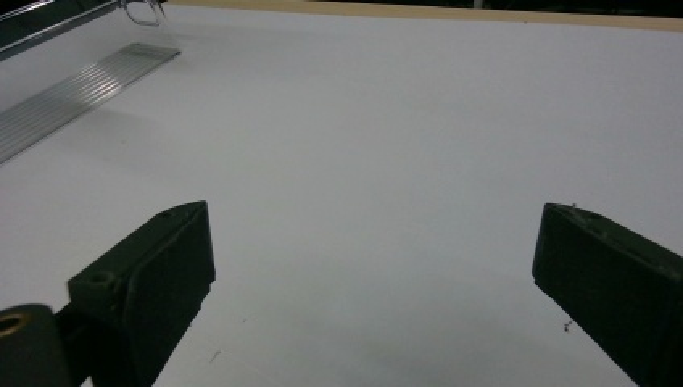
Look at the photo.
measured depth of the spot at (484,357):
14.6 centimetres
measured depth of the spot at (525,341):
14.8 centimetres
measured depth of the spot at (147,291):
6.2 centimetres
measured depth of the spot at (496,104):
26.2 centimetres
